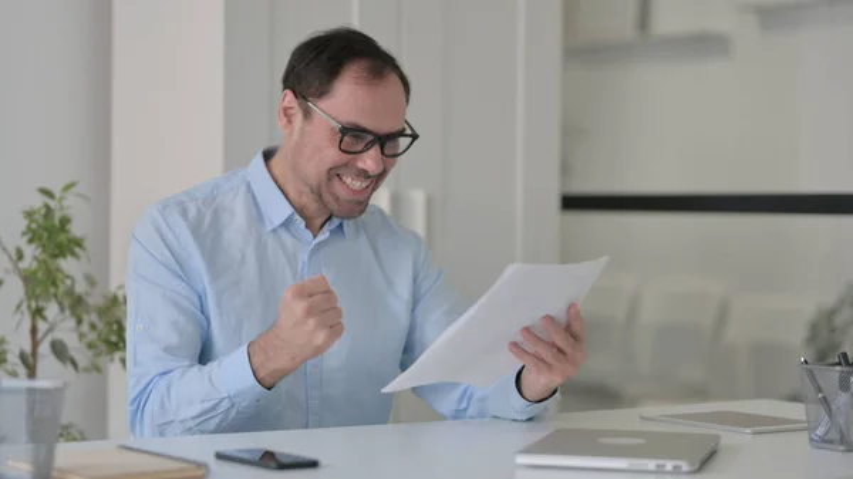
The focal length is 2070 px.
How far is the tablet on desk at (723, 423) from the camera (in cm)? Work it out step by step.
Edges: (641, 416), (806, 428)
Actual size parallel to the image plane ≈ 27.8 cm
Size in pixels = √((806 - 641)² + (428 - 416)²) = 165 px
Distance from the camera = focal length × actual size / size in pixels = 2070 × 27.8 / 165 = 348.8 cm
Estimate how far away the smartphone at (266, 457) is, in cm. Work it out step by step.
Edges: (217, 450), (315, 467)
Actual size parallel to the image plane ≈ 13.8 cm
Size in pixels = √((315 - 217)² + (467 - 450)²) = 99 px
Distance from the camera = focal length × actual size / size in pixels = 2070 × 13.8 / 99 = 288.5 cm
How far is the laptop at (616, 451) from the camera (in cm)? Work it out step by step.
Edges: (527, 446), (712, 454)
Actual size parallel to the image plane ≈ 26.4 cm
Size in pixels = √((712 - 527)² + (454 - 446)²) = 185 px
Distance from the camera = focal length × actual size / size in pixels = 2070 × 26.4 / 185 = 295.4 cm
